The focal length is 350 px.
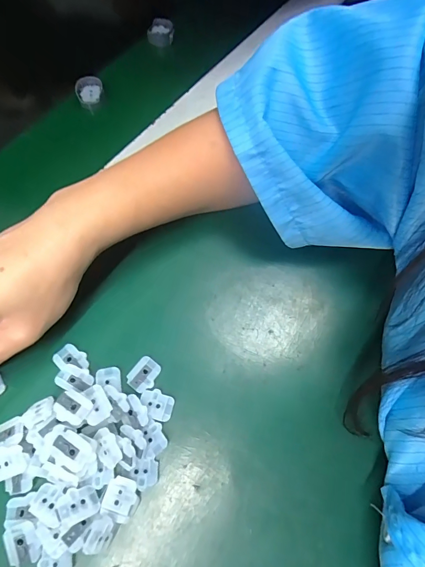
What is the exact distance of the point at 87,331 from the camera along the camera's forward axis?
254mm

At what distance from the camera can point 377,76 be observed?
0.606 ft

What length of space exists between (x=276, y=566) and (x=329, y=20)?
0.32 meters

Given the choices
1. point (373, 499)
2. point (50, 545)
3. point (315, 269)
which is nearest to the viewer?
point (50, 545)

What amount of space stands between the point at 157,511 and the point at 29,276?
15.2cm

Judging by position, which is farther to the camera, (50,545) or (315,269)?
(315,269)

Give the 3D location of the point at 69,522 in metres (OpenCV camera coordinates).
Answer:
(-0.076, 0.127, 0.184)

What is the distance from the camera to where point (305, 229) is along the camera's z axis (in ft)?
0.77

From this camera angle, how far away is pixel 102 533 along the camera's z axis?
0.18m

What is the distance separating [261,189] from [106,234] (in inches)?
3.94

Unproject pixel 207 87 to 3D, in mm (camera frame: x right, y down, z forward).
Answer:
(-5, -185, 326)

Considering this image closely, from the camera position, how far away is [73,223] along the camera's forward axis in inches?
7.74

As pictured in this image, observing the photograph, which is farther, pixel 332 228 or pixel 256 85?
pixel 332 228

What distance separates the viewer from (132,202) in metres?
0.21

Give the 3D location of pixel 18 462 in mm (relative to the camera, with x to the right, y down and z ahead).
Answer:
(-112, 103, 199)

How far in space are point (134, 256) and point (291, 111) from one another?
151mm

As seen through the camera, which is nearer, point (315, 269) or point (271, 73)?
point (271, 73)

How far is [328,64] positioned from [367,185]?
0.258 feet

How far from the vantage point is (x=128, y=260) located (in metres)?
0.27

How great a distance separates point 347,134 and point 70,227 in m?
0.17

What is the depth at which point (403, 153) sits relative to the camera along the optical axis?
0.19 meters

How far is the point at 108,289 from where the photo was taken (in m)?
0.26

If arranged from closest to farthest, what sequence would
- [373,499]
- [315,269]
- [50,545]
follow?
[50,545] → [373,499] → [315,269]
